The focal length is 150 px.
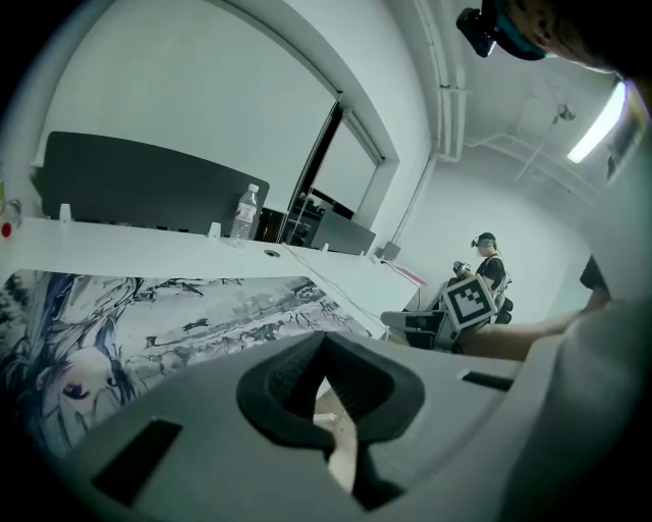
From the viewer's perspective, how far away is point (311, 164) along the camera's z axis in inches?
36.73

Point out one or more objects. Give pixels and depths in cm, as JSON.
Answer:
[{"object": "desk mat", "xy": [204, 317], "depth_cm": 21.3}]

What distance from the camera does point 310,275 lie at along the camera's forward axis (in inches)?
22.28

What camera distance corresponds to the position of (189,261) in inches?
12.41

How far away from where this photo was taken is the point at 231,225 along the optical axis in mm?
524

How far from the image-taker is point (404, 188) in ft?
5.828

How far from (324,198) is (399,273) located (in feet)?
3.403

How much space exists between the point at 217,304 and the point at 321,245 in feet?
2.429

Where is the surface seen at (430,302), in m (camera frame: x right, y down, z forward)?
(1.783, 0.762, 2.279)

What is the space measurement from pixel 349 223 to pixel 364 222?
1.798 ft

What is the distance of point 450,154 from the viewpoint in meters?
1.863

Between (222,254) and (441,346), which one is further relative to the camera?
(222,254)

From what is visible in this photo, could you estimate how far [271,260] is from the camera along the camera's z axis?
53.9 cm

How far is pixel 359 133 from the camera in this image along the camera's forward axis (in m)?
1.046

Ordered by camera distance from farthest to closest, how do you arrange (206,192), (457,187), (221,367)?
(457,187) → (206,192) → (221,367)

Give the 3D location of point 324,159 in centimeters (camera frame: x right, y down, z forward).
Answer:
(-0.8, -68.3, 96.7)

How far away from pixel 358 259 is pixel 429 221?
6.419ft

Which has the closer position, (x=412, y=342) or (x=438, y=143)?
(x=412, y=342)
